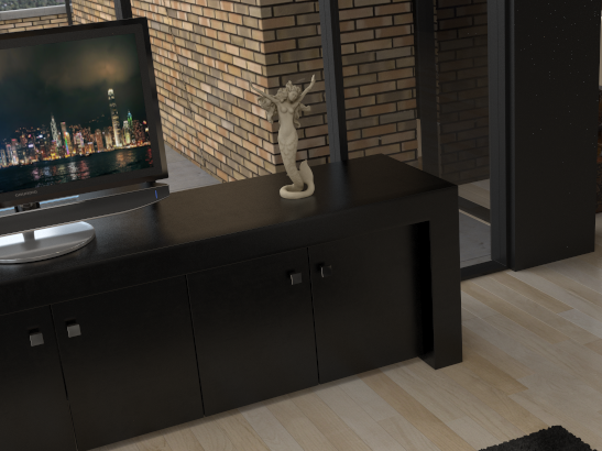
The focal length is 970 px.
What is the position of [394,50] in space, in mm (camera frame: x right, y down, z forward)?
(410, -765, 4265)

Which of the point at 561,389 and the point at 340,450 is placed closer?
the point at 340,450

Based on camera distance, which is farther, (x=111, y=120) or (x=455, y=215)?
(x=455, y=215)

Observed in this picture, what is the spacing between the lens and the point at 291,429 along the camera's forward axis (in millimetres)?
3480

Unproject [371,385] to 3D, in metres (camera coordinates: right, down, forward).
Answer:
(0.27, 0.62, 3.74)

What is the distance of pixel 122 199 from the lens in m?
3.45

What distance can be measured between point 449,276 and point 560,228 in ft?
4.19

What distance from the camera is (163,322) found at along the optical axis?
339 cm

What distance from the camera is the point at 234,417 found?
3600 mm

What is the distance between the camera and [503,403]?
352 centimetres

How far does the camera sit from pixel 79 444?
3.39m

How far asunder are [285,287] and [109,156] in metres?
0.78

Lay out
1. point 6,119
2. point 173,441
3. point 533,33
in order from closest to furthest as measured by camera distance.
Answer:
point 6,119, point 173,441, point 533,33

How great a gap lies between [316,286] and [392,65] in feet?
3.93

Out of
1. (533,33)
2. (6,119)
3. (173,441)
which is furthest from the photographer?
(533,33)

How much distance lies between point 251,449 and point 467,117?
1.95 meters

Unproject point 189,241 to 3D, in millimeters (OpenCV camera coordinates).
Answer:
(-370, 55, 3264)

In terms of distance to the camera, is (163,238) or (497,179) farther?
(497,179)

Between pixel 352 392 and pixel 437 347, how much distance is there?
0.38m

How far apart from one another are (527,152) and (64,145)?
7.37 feet

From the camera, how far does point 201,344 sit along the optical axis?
348 cm

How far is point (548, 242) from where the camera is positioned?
476 centimetres

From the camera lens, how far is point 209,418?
3.61 m
